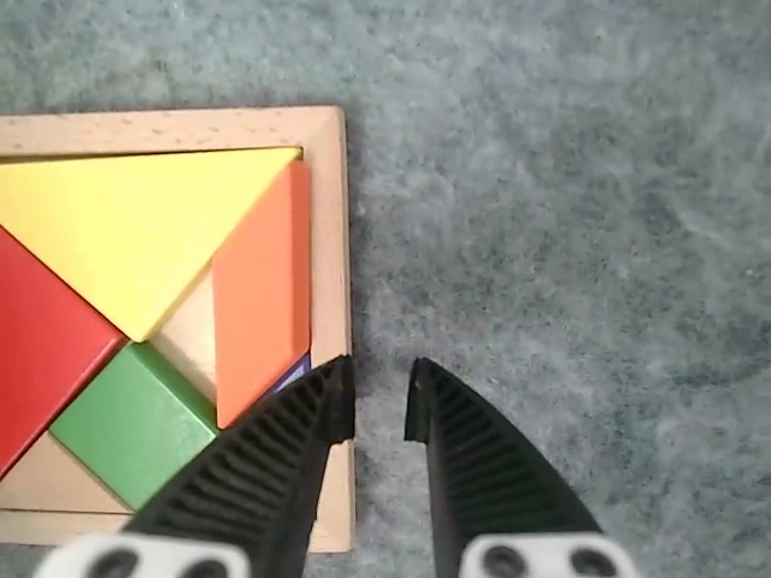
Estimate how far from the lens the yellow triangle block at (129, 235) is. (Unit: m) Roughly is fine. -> Approximately 0.15 meters
